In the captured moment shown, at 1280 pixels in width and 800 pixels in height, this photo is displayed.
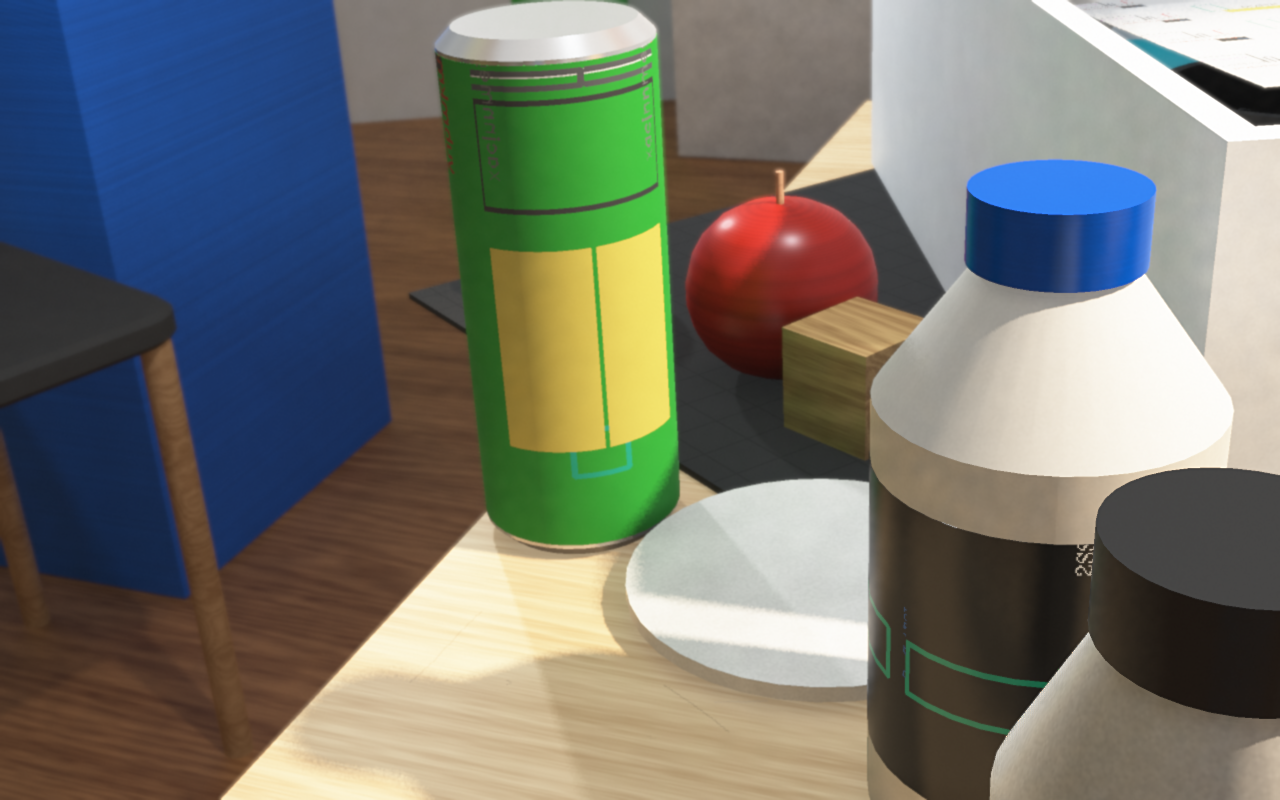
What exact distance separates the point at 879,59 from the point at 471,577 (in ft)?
1.17

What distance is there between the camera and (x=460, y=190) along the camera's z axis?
364 millimetres

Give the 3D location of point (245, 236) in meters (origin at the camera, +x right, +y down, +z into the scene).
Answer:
(-0.458, -0.190, 1.764)

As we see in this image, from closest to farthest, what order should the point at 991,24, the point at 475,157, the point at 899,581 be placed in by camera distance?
the point at 899,581
the point at 475,157
the point at 991,24

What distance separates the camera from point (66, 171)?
1.53m

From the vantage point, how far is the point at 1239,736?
156 mm

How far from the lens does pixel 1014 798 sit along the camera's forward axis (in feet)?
0.57

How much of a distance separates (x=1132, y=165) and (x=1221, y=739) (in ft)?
0.66

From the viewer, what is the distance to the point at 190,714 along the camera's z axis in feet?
5.04

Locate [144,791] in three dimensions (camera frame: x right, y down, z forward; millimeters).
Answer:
(-466, 368, 1429)

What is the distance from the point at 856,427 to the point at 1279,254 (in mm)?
156

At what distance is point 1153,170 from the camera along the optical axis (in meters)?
0.32

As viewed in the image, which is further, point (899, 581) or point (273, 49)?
point (273, 49)

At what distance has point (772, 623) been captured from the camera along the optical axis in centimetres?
35.2

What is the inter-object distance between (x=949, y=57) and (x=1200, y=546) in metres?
0.38

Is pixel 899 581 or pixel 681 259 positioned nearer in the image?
pixel 899 581

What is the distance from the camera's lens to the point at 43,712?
1.55m

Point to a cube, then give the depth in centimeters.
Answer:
[839,370], 42.7 centimeters
